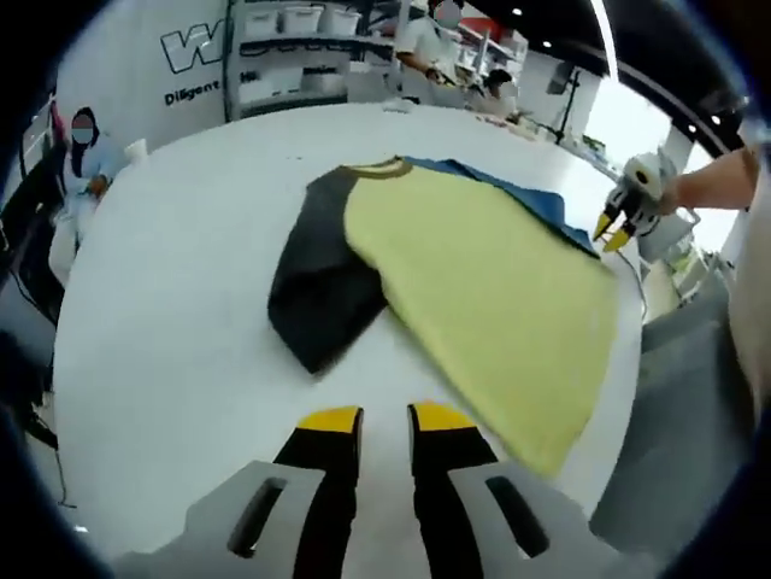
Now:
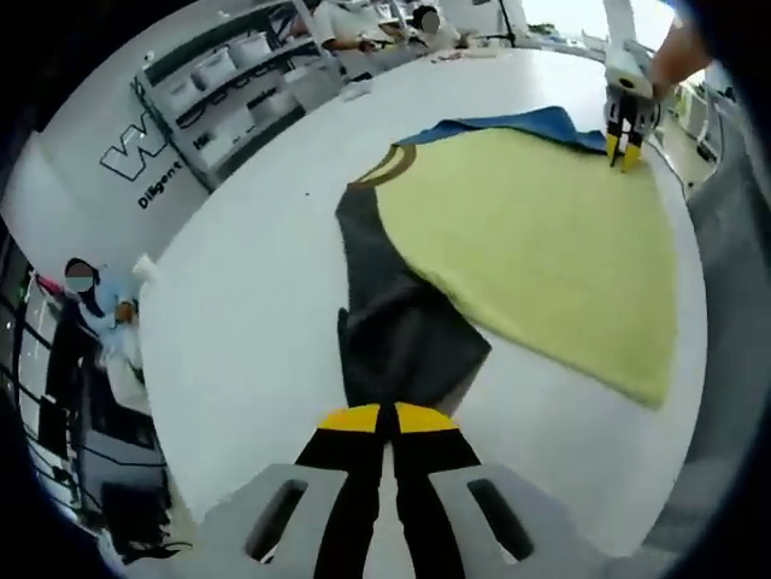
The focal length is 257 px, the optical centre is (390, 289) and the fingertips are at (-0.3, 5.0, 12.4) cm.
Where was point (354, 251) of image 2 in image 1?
[309, 214]
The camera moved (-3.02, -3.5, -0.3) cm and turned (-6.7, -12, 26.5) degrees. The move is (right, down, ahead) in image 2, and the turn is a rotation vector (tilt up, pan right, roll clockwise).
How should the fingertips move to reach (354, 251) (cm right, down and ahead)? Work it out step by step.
Match in image 1: (309, 214)
Lens distortion: small
Without the rotation = (309, 214) rotated by (6.7, 12, -26.5) degrees = (331, 218)
Disparity in y = 218 - 251 = -33 px
Pixels from centre = 218 - 289 = -71 px
Depth = (focal length · move down - pixels from centre · move ahead) / disparity = (257 · (-3.5) - (-71) · (-0.3)) / (-33) = (-899.5 - 21.3) / (-33) = -920.8 / (-33) = 27.9 cm
Right of the camera = (x - centre x) · depth / focal length = (354 - 390) · 27.9 / 257 = -3.9 cm
Down from the camera = (y - centre y) · depth / focal length = (251 - 289) · 27.9 / 257 = -4.1 cm
Offset = (right, down, depth) - fingertips = (-3.9, -4.1, 27.9) - (-0.3, 5.0, 12.4) = (-3.6, -9.1, 15.5) cm
Between the fingers? no
